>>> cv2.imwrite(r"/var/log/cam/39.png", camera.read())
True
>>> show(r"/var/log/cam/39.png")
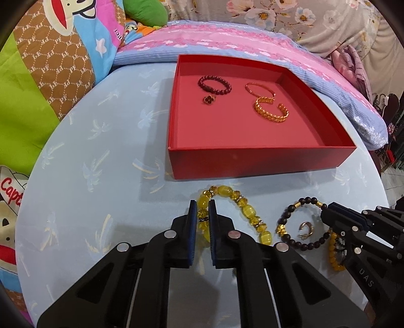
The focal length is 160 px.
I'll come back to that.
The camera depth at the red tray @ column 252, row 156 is 12.6 centimetres.
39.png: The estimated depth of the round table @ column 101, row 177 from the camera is 14.8 centimetres.
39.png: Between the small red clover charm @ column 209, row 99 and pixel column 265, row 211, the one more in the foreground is pixel column 265, row 211.
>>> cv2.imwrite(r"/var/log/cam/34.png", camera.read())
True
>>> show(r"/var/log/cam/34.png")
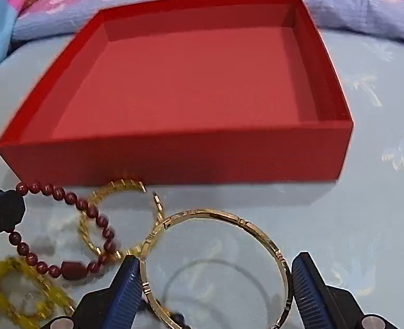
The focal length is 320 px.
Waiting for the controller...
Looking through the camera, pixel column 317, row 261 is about 16.7 centimetres away.
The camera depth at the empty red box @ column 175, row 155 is 19.1 centimetres.
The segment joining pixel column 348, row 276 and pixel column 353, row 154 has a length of 9.2 centimetres.
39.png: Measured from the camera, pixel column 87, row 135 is 18.0 centimetres away.
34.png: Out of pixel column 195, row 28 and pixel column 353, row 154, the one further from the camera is pixel column 195, row 28.
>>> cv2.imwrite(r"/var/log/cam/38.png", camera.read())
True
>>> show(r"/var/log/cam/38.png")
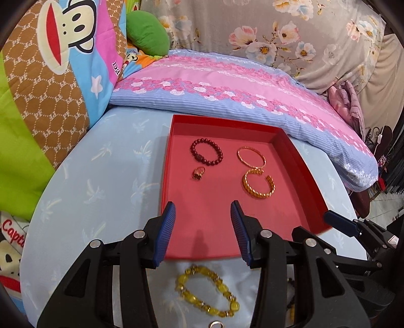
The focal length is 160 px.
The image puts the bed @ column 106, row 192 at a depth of 20.2 centimetres.
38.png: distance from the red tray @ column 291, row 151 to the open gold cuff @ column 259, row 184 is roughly 10.4 centimetres
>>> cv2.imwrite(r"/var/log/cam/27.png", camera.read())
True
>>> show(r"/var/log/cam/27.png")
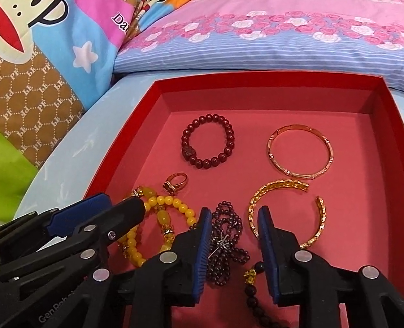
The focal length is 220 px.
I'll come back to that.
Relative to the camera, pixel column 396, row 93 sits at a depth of 17.8 centimetres.
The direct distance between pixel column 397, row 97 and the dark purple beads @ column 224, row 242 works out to 24.6 centimetres.
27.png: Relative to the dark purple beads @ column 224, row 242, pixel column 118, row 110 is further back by 18.6 centimetres.
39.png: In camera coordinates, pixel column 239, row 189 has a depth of 15.1 centimetres.
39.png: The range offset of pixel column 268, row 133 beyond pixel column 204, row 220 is 7.0 centimetres.
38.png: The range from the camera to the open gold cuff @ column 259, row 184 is 25.5 centimetres.
